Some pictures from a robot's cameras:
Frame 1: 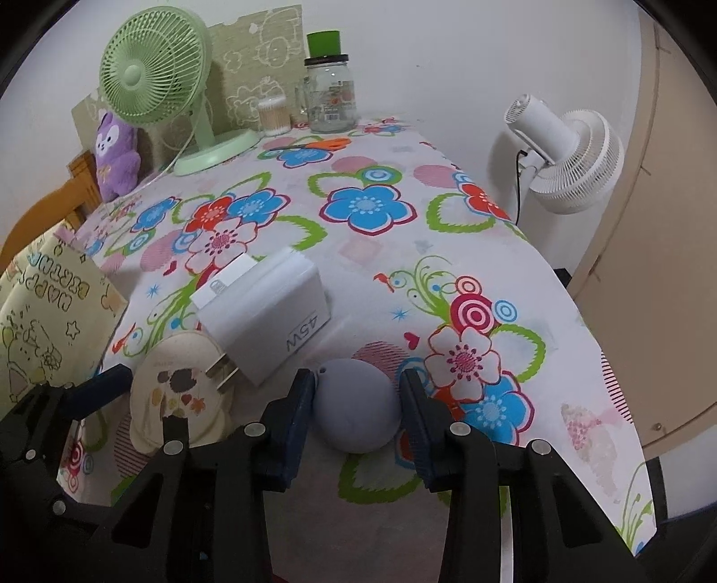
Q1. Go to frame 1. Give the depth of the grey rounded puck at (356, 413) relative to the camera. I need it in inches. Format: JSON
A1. {"answer_in": 4.2}

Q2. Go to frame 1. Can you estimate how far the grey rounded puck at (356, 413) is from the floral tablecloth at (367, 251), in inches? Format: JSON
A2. {"answer_in": 4.6}

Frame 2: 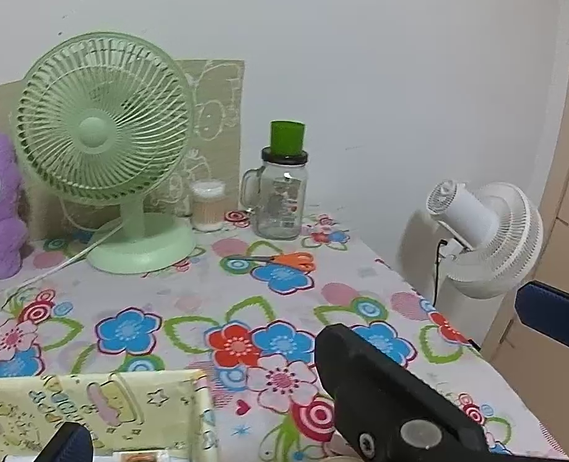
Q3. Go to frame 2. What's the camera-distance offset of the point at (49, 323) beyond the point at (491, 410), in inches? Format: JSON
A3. {"answer_in": 2.1}

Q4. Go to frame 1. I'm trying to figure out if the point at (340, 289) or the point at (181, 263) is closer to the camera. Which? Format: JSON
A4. {"answer": "point at (340, 289)"}

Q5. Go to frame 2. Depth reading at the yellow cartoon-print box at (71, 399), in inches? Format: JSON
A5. {"answer_in": 8.1}

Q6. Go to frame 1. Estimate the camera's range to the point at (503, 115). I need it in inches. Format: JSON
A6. {"answer_in": 19.4}

